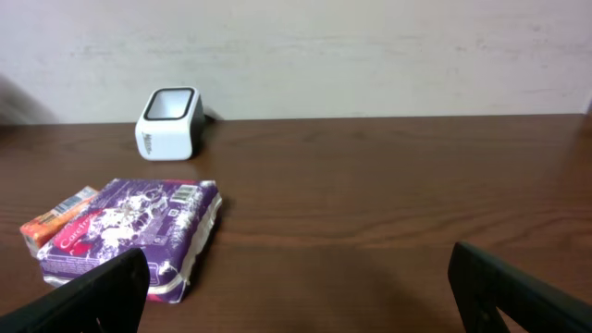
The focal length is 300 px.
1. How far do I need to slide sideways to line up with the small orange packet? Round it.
24 centimeters to the left.
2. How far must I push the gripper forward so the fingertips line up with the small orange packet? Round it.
~16 centimeters.
